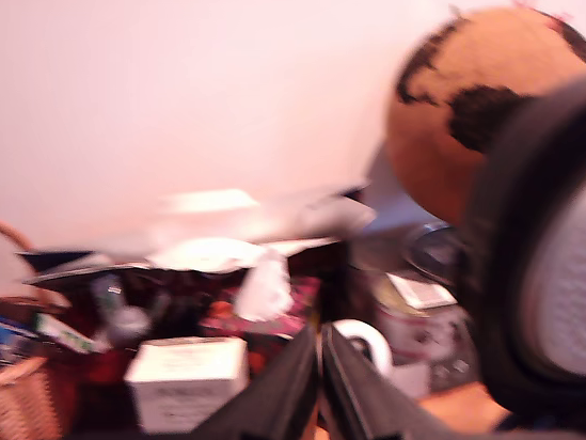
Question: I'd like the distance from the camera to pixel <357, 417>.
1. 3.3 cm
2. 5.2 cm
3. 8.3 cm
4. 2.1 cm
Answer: 3.

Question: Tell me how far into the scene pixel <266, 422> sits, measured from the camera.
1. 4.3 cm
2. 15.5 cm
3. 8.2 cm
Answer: 3.

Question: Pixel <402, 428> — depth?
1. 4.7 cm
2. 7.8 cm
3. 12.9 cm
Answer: 2.

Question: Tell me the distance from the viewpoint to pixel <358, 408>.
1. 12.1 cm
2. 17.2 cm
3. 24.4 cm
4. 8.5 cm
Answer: 4.

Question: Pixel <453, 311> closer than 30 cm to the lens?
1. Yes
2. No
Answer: 2.

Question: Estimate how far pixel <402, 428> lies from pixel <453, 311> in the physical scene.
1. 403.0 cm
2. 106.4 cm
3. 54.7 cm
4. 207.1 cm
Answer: 3.

